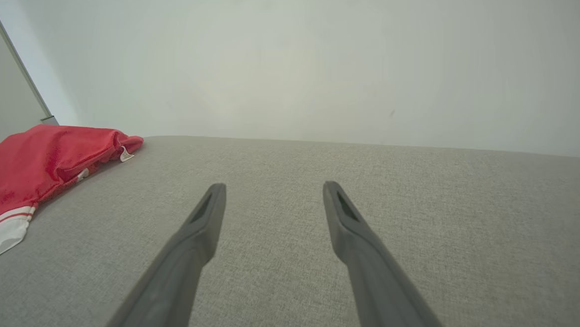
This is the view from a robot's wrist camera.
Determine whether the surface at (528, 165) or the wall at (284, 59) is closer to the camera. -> The surface at (528, 165)
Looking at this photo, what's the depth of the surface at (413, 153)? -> 309 mm
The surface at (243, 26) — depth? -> 525 mm
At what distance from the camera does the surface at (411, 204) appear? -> 210 mm
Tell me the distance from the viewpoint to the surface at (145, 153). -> 431 mm
